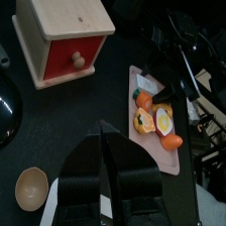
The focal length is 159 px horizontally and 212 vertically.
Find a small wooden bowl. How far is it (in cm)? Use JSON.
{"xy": [33, 188], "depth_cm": 21.9}
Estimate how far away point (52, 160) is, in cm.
26.0
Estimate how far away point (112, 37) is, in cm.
47.1
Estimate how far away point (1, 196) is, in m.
0.21
